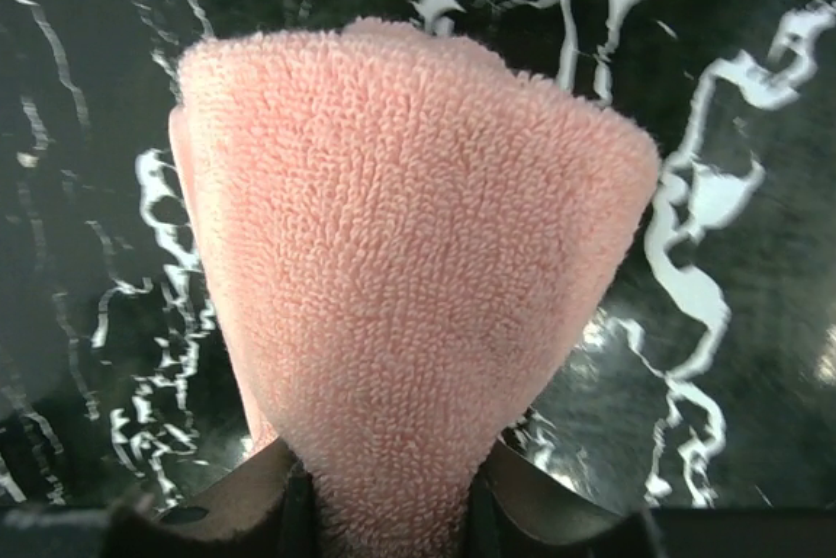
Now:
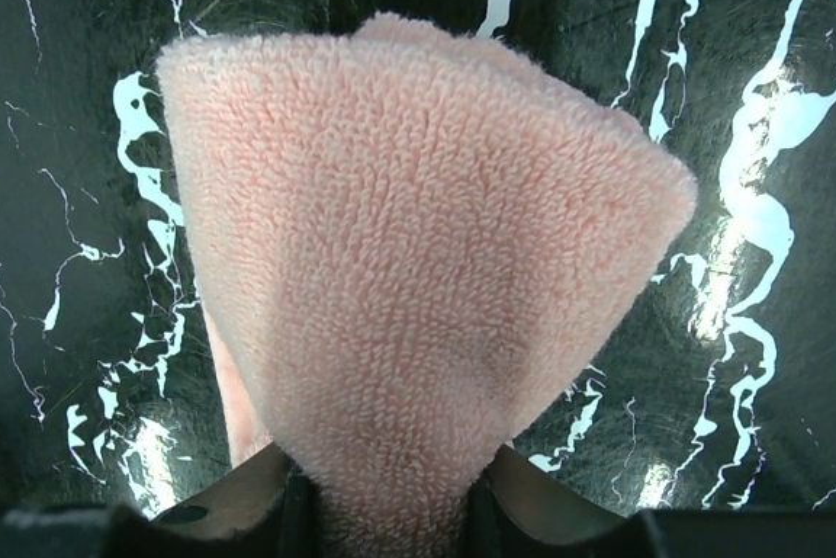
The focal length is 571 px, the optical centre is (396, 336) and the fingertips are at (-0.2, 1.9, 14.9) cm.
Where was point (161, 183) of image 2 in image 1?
[175, 236]
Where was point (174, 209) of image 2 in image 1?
[185, 257]
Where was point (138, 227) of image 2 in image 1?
[158, 270]
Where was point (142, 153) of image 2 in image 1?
[160, 211]
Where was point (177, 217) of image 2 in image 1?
[188, 262]
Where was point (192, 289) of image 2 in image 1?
[201, 322]
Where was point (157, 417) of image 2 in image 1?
[179, 426]
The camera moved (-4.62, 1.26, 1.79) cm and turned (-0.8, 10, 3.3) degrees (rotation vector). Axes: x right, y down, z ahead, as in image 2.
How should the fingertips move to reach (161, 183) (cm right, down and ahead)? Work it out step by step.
Same point in image 1: (175, 236)
Lens distortion: small
Corrected for the turn = (175, 236) rotated by (0.8, -10, -3.3) degrees = (44, 235)
Parallax in x = 44 - 161 = -117 px
Pixels from centre = 44 - 396 = -352 px
Depth = (focal length * move right - pixels from centre * move ahead) / parallax = (571 * (-4.62) - (-352) * 1.79) / (-117) = (-2638.02 - (-630.08)) / (-117) = -2007.94 / (-117) = 17.2 cm
Right of the camera = (x - centre x) * depth / focal length = (161 - 396) * 17.2 / 571 = -7.1 cm
Down from the camera = (y - centre y) * depth / focal length = (183 - 336) * 17.2 / 571 = -4.6 cm
From the fingertips = (right, down, depth) - fingertips = (-7.1, -4.6, 17.2) - (-0.2, 1.9, 14.9) = (-6.9, -6.5, 2.3) cm
Between the fingers? no
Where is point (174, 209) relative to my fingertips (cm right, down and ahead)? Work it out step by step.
Same point in image 1: (185, 257)
Lens distortion: small
Corrected for the turn = (185, 257) rotated by (0.8, -10, -3.3) degrees = (57, 258)
Parallax in x = 57 - 174 = -117 px
Pixels from centre = 57 - 396 = -339 px
Depth = (focal length * move right - pixels from centre * move ahead) / parallax = (571 * (-4.62) - (-339) * 1.79) / (-117) = (-2638.02 - (-606.81)) / (-117) = -2031.21 / (-117) = 17.4 cm
Right of the camera = (x - centre x) * depth / focal length = (174 - 396) * 17.4 / 571 = -6.8 cm
Down from the camera = (y - centre y) * depth / focal length = (209 - 336) * 17.4 / 571 = -3.9 cm
From the fingertips = (right, down, depth) - fingertips = (-6.8, -3.9, 17.4) - (-0.2, 1.9, 14.9) = (-6.6, -5.8, 2.5) cm
Between the fingers? no
